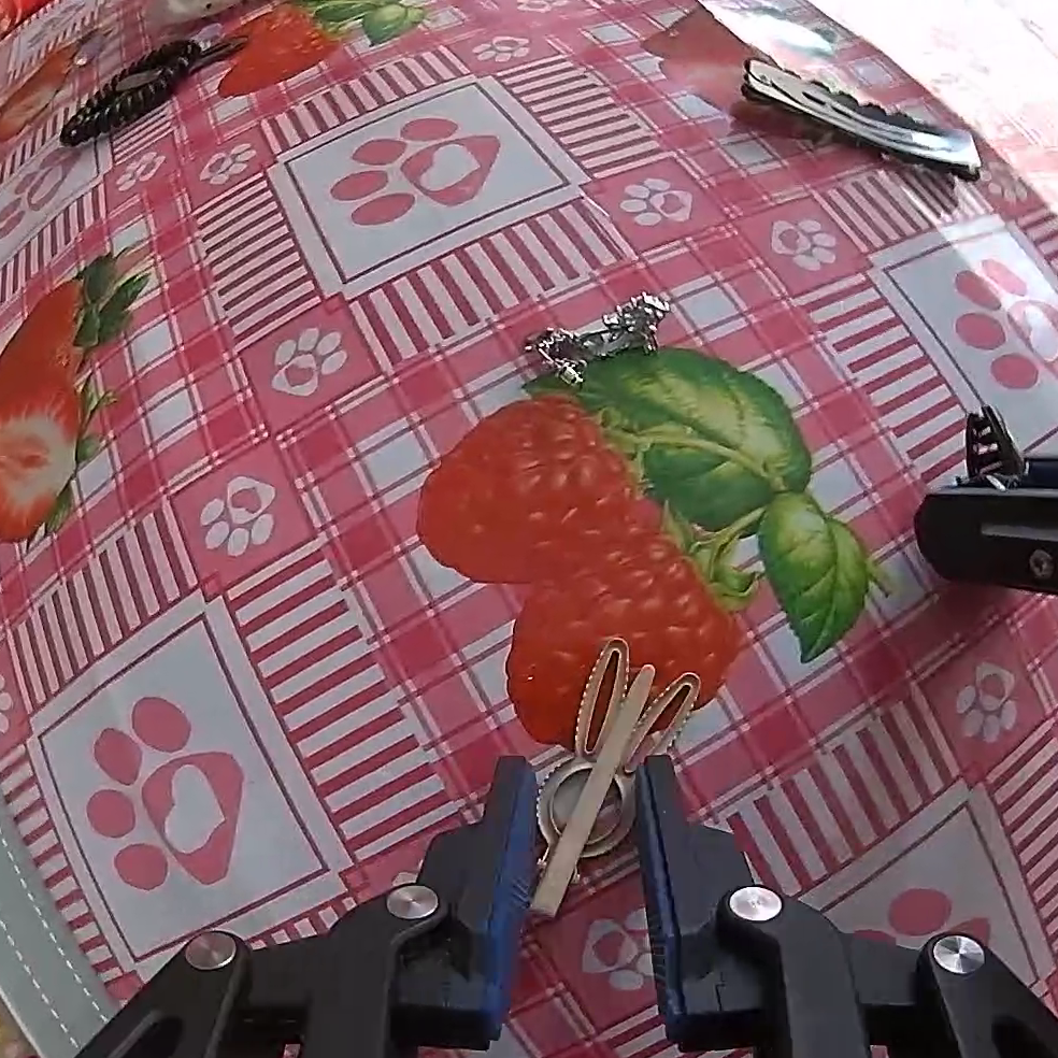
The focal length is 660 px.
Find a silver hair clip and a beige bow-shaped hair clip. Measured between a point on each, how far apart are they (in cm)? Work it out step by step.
Silver hair clip: pixel (630, 329), depth ≈ 14.3 cm
Beige bow-shaped hair clip: pixel (624, 723), depth ≈ 13.0 cm
Difference across the image ≈ 8.7 cm
Depth difference = 14.3 - 13.0 = 1.3 cm
Distance = √(difference across the image² + depth difference²) = √(8.7² + 1.3²) = 8.8 cm
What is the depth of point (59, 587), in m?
0.131
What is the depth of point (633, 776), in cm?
12.8
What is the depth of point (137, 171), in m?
0.153
